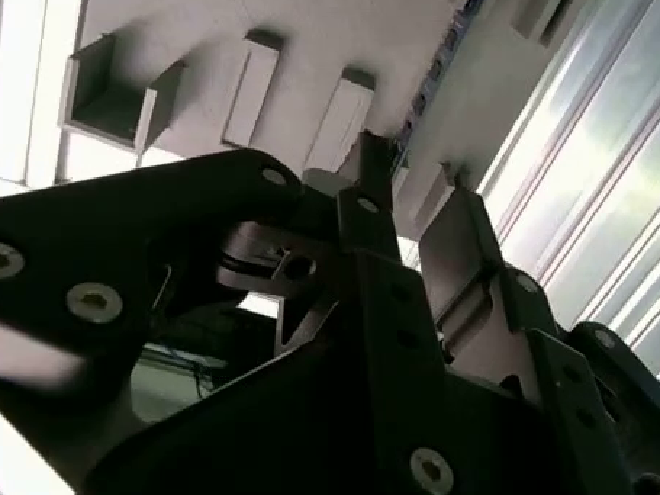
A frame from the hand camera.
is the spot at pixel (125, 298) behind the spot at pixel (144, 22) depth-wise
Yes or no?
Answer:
No
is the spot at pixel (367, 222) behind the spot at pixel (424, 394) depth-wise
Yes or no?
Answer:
Yes
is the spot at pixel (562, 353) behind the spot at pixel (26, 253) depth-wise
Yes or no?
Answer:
Yes
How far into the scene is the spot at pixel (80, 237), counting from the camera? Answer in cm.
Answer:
8.2 cm
